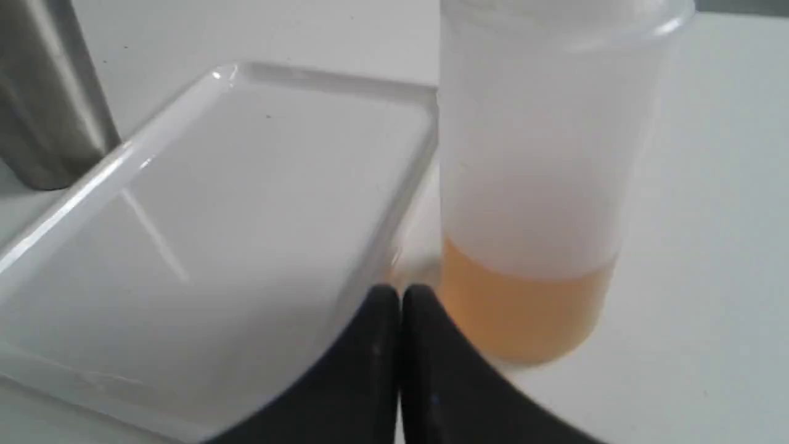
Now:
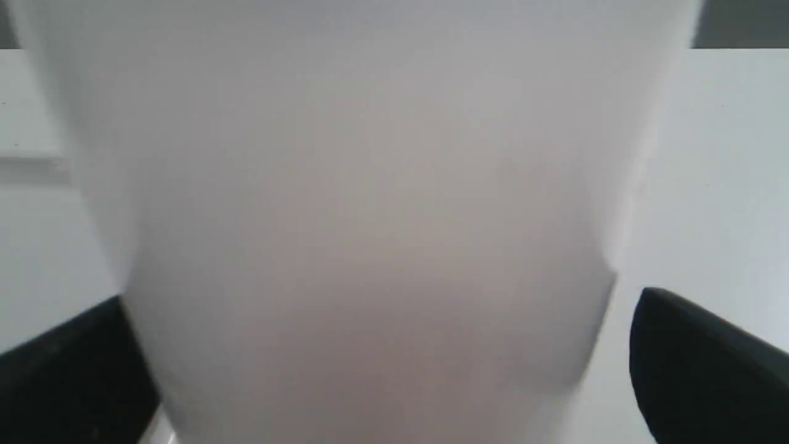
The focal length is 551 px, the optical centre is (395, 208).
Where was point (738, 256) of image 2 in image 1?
out of view
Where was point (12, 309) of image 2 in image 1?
[301, 172]
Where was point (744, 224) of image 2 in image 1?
out of view
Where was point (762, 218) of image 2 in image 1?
out of view
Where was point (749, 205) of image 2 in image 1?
out of view
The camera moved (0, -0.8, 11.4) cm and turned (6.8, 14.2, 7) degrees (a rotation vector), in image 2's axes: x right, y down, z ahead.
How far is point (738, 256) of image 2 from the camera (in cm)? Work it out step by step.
In image 1: out of view, so can't triangulate
Estimated depth ≈ 24.2 cm
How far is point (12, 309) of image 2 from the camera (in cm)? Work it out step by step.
In image 1: (301, 172)
Lens distortion: small
With the camera's turn undone = (301, 172) rotated by (-6.8, -14.2, -7) degrees = (151, 259)
Disparity in x = 151 − 12 = 139 px
Pixels from centre = 151 − 395 = -244 px
Depth = (focal length × move right − pixels from centre × move ahead) ÷ disparity = (551 × 0 − (-244) × 11.4) ÷ 139 = (0 − (-2781.6)) ÷ 139 = 2781.6 ÷ 139 = 20.0 cm
